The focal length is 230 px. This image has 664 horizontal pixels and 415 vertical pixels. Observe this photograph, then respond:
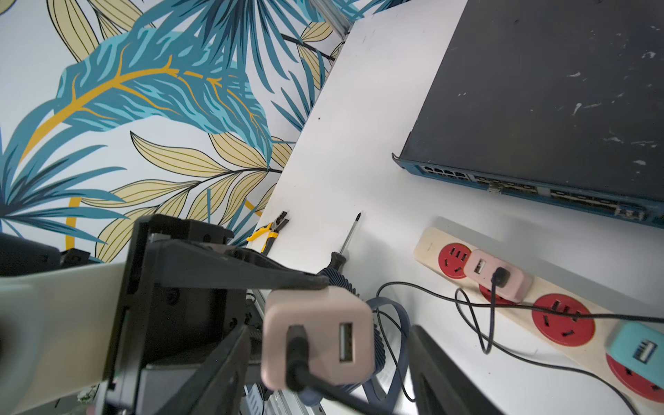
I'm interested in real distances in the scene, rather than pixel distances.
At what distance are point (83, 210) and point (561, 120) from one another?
0.818 meters

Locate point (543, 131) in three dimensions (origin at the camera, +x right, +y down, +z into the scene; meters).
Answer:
(0.216, -0.067, 0.231)

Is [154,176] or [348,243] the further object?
[154,176]

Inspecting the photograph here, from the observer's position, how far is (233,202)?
2.288ft

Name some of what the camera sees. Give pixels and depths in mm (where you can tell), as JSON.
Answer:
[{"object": "power strip", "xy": [561, 328], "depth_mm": 191}, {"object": "pink plugged-in adapter", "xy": [518, 284], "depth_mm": 183}, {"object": "teal adapter", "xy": [635, 347]}, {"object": "counter", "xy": [358, 143], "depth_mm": 482}, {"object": "dark network switch", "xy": [539, 89], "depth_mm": 245}]

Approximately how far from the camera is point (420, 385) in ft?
0.274

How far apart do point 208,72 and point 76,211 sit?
40.9 centimetres

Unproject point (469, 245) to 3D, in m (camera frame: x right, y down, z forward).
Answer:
(0.158, 0.042, 0.258)

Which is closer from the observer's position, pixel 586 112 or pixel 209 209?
pixel 586 112

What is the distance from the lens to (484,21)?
0.315m

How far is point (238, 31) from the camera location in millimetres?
577

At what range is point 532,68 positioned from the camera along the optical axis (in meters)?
0.256

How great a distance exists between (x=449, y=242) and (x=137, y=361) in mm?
286

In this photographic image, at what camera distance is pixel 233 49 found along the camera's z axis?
1.906 ft

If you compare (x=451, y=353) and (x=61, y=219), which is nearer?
(x=451, y=353)

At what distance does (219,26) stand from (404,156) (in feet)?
1.758

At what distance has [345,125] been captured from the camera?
1.748ft

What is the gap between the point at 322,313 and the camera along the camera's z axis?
0.289 feet
